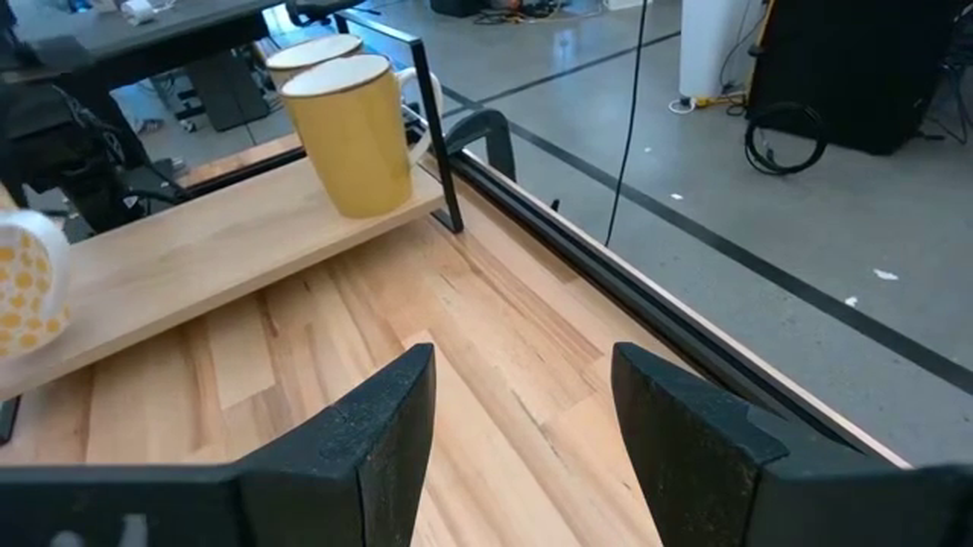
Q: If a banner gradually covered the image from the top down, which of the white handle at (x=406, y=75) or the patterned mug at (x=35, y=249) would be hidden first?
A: the white handle
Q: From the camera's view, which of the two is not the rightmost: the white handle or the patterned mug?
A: the patterned mug
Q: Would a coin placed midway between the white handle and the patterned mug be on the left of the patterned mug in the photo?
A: no
